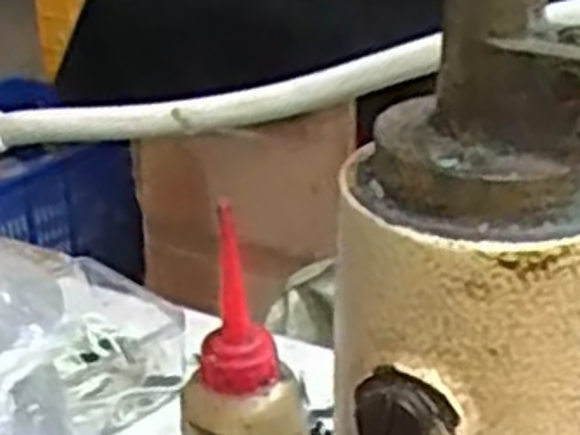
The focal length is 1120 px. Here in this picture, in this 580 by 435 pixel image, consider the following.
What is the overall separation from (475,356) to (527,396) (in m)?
0.01

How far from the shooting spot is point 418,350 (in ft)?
0.59

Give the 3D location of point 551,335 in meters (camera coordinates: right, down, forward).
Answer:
(0.042, 0.019, 0.176)

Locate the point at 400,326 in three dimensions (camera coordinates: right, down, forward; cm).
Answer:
(1.8, 1.8, 17.9)

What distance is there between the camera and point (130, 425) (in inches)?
24.38

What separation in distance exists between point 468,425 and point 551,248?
0.109 ft

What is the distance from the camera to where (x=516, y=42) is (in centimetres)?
16.7

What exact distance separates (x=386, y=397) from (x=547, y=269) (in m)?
0.03

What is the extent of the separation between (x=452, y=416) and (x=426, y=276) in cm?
2.5

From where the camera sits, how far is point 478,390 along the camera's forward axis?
18.0cm

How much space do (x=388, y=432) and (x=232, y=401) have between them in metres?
0.30

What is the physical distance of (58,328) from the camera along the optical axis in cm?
51.4

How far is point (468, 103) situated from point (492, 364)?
0.137ft

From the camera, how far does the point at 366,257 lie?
181 millimetres

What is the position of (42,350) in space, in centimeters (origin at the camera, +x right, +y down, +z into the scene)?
(-10.9, 5.9, 49.9)

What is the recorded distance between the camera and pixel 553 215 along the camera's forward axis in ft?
0.57

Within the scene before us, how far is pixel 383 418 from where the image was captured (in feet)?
0.60

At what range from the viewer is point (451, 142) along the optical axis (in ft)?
0.58
